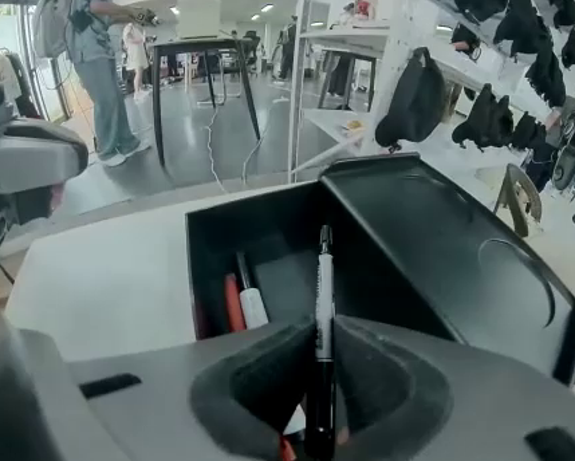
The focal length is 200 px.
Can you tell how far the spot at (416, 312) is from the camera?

10.1 cm

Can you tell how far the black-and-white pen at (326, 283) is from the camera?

12.7 cm

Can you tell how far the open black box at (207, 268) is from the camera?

16.7 cm

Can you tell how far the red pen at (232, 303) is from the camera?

14.9 cm

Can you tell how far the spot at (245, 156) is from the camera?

134.0 cm

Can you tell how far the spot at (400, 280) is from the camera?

11.0 cm

